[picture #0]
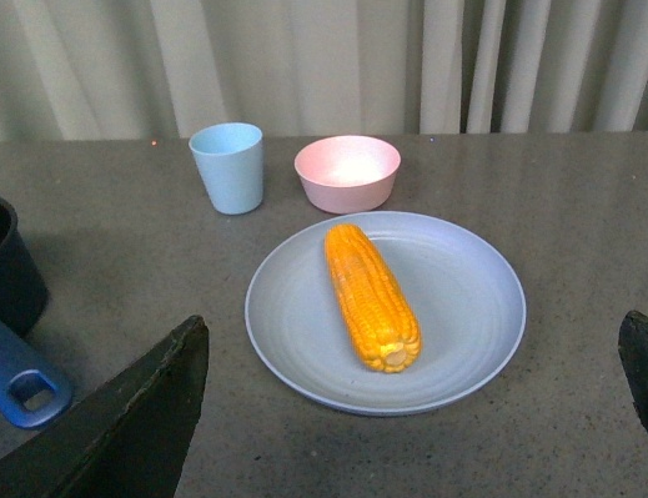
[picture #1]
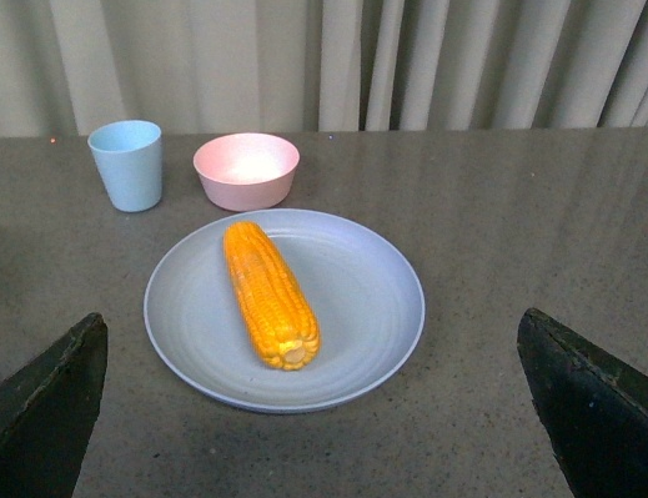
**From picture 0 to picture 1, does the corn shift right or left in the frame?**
left

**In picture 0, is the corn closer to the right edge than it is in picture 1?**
yes

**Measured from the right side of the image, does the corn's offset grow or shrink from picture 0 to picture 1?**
grow

